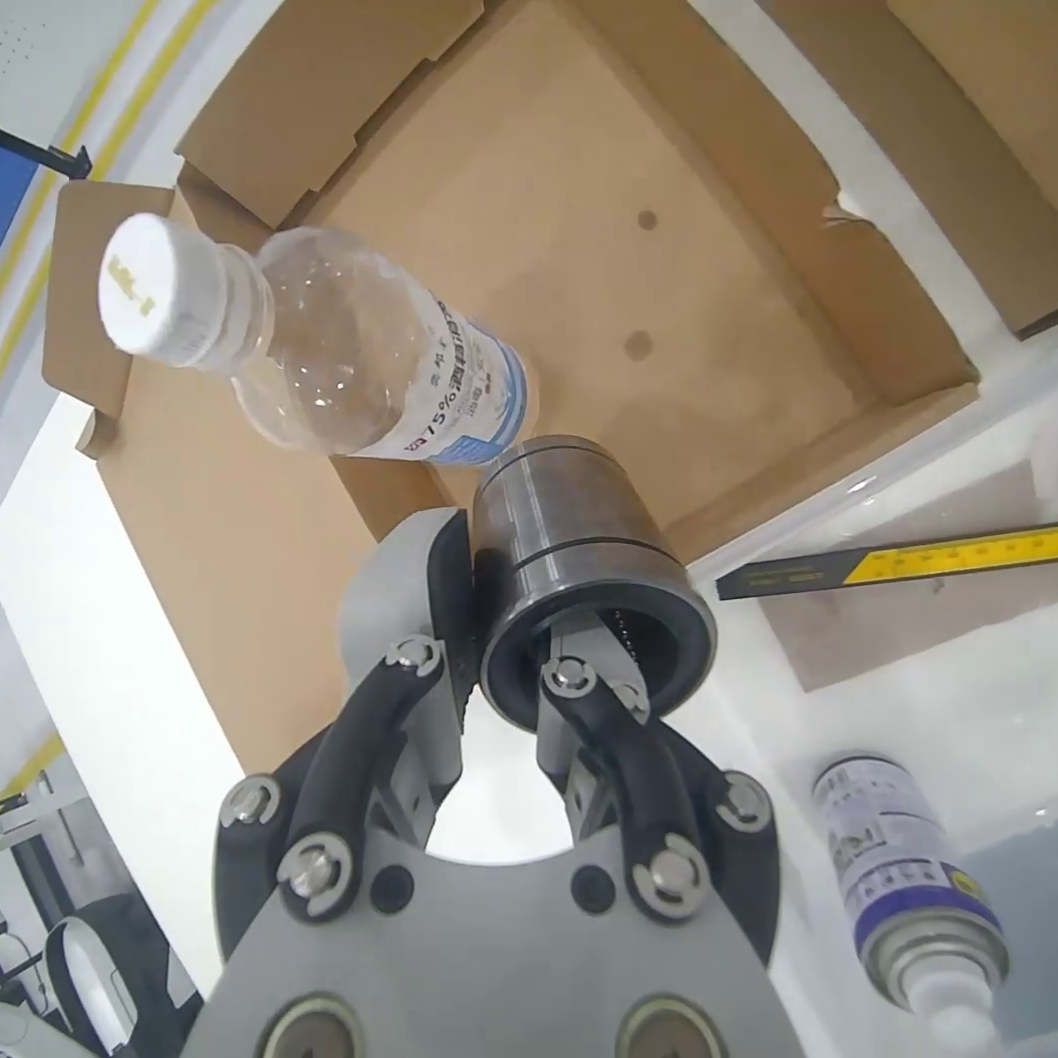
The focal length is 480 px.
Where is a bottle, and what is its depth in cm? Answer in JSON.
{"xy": [335, 351], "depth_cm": 13.4}
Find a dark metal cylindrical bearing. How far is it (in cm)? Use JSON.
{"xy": [566, 534], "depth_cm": 11.5}
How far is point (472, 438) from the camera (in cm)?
20.3
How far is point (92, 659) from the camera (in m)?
0.46
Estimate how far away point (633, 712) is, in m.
0.09
